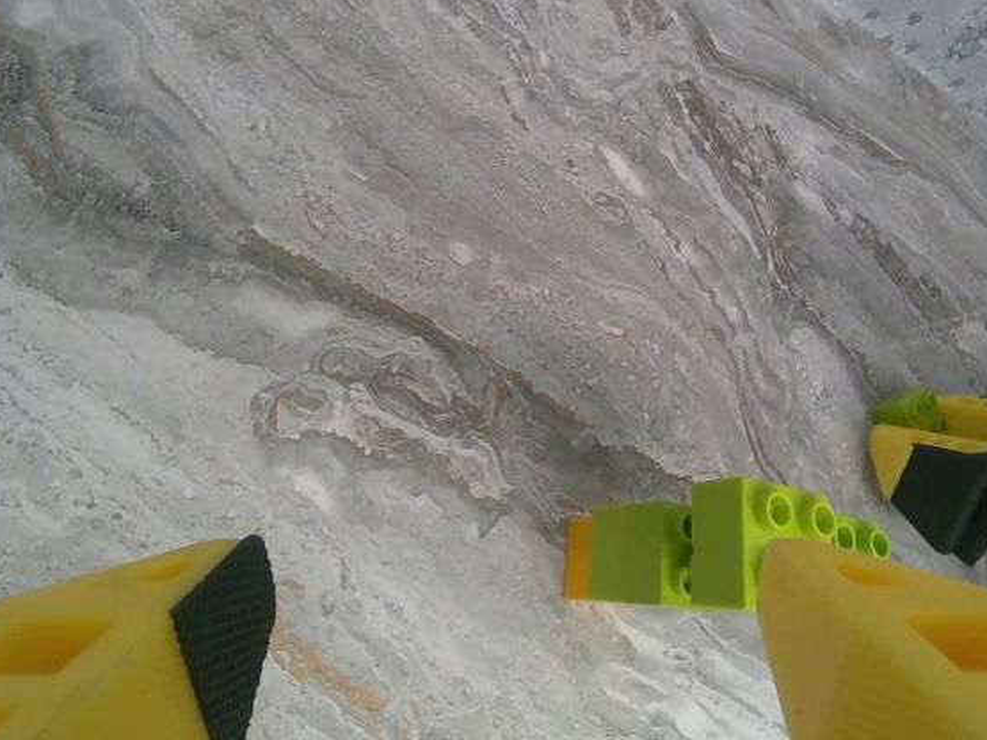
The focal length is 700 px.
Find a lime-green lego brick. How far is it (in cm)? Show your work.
Pixel: (641, 539)
Edge pixels: (638, 604), (642, 504)
Size in pixels = √((642 - 638)² + (604 - 504)²) = 100 px
Physical size ≈ 3.0 cm
Depth = focal length · physical size / size in pixels = 700 · 3.0 / 100 = 21.0 cm
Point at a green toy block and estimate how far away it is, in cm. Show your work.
Pixel: (913, 410)
Edge pixels: (874, 410), (938, 410)
Size in pixels = 938 - 874 = 64 px
Physical size ≈ 3.6 cm
Depth = focal length · physical size / size in pixels = 700 · 3.6 / 64 = 39.4 cm
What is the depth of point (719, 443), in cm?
34.3
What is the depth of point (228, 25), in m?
0.278
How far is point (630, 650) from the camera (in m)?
0.286
